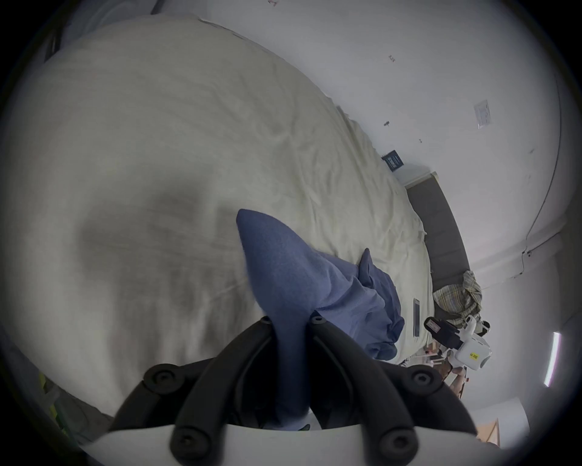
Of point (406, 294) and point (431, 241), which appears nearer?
point (406, 294)

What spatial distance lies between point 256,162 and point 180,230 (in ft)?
0.443

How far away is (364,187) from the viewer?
1.541 ft

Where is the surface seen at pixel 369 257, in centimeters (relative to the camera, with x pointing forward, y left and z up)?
(33.8, -16.4, -5.1)

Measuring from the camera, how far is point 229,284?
155mm

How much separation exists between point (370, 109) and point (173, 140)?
111.1 centimetres

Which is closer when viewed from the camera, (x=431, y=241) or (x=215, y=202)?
(x=215, y=202)

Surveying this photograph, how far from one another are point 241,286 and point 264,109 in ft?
1.015

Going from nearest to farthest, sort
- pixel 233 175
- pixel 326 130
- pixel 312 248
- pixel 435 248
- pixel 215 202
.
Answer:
pixel 215 202
pixel 233 175
pixel 312 248
pixel 326 130
pixel 435 248

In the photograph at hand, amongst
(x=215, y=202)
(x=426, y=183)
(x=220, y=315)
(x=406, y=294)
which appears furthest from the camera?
(x=426, y=183)

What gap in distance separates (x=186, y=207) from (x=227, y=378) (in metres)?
0.150

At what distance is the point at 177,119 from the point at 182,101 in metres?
0.043

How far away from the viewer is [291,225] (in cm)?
22.6

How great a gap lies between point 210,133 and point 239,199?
10.0 cm

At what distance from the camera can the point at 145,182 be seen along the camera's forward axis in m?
0.121

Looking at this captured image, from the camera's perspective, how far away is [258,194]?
207 mm

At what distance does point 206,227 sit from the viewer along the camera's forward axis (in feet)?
0.510

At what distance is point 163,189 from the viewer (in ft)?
0.437

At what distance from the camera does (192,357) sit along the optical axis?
0.355 ft

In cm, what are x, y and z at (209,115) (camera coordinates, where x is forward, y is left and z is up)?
(18.5, 11.4, 16.3)

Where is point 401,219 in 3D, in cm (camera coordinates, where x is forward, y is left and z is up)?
(69.2, -50.6, 6.5)

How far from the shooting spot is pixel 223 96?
212mm

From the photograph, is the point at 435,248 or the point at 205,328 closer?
the point at 205,328
